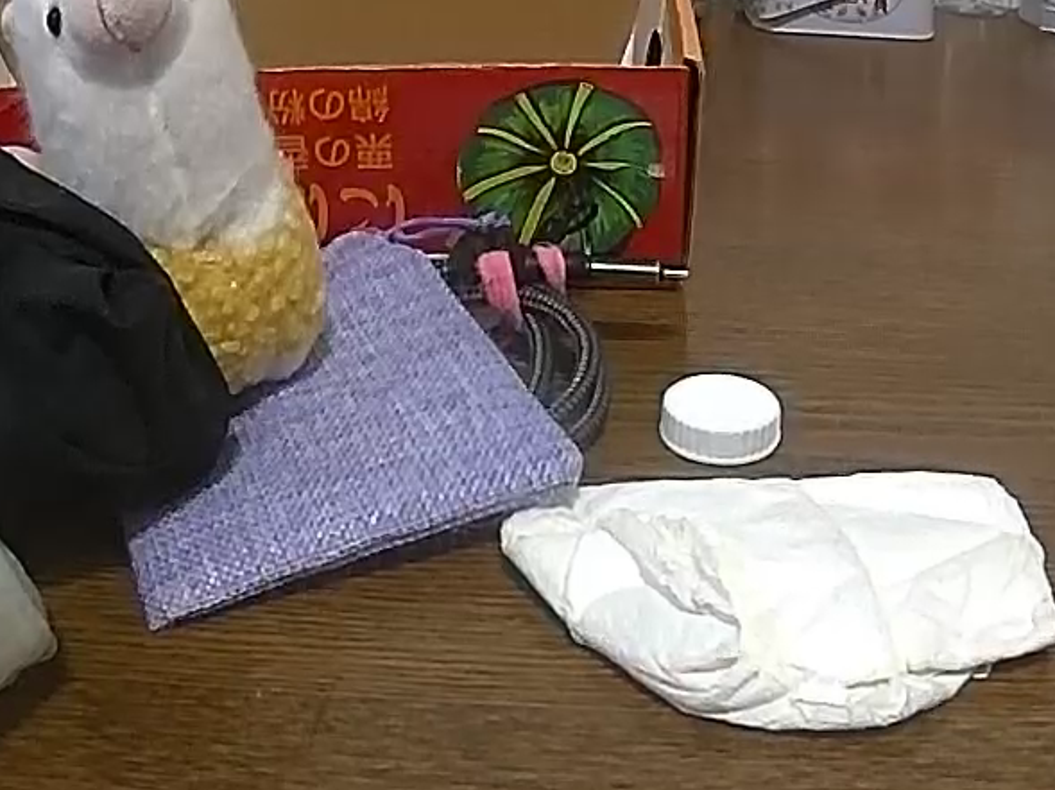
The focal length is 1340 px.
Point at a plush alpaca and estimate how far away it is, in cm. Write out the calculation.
Pixel: (162, 133)
Edges: (57, 182), (262, 107)
Size in pixels = sqrt((262 - 57)^2 + (182 - 107)^2) = 218 px
Real size: about 4.7 cm
Depth = focal length * real size / size in pixels = 1340 * 4.7 / 218 = 28.9 cm
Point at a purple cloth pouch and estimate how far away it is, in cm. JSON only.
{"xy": [359, 437], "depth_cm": 29.6}
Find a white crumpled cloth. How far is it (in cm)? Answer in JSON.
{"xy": [789, 590], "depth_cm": 24.6}
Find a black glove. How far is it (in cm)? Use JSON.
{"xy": [9, 330], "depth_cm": 25.9}
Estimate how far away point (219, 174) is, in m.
0.276
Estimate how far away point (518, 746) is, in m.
0.240
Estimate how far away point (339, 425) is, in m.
0.300
